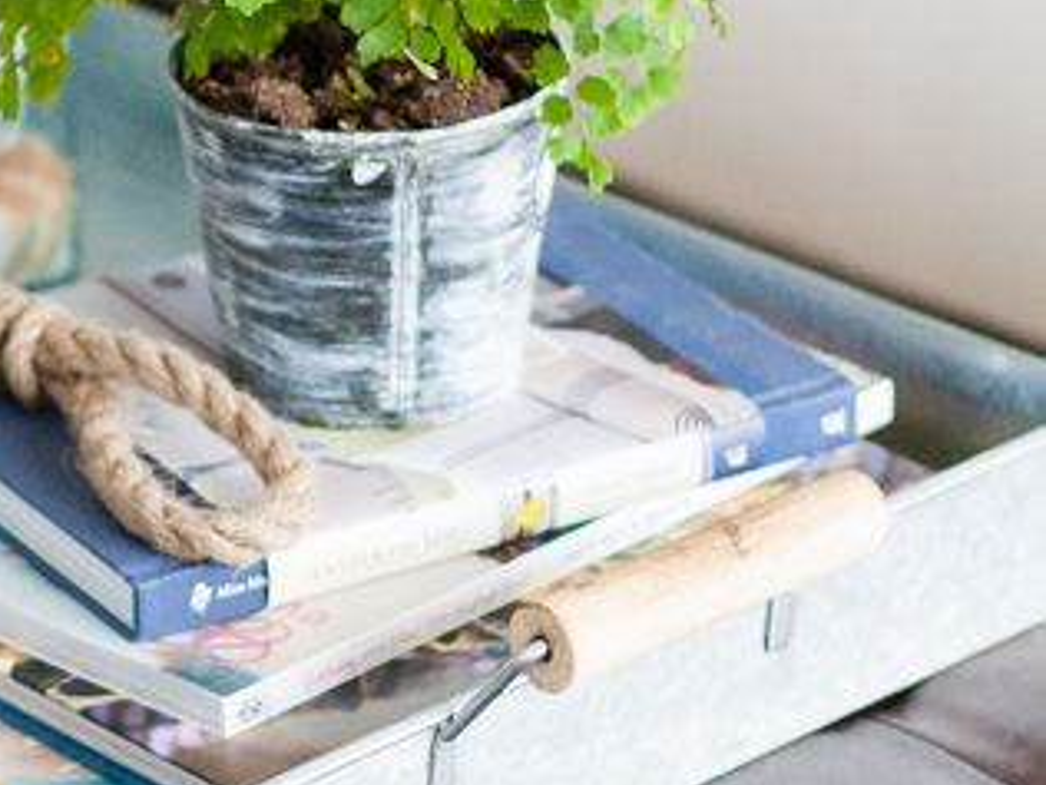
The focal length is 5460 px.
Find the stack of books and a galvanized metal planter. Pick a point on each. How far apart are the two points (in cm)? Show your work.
Stack of books: at (150, 654), depth ≈ 164.2 cm
Galvanized metal planter: at (372, 260), depth ≈ 171.0 cm
Difference across the image ≈ 13.9 cm
Depth difference = 171.0 - 164.2 = 6.8 cm
Distance = sqrt(difference across the image^2 + depth difference^2) = sqrt(13.9^2 + 6.8^2) = 15.5 cm
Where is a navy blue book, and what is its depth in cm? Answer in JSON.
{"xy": [398, 491], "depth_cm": 169.1}
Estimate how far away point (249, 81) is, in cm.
172.1
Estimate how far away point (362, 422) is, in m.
1.740
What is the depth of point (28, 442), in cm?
172.6
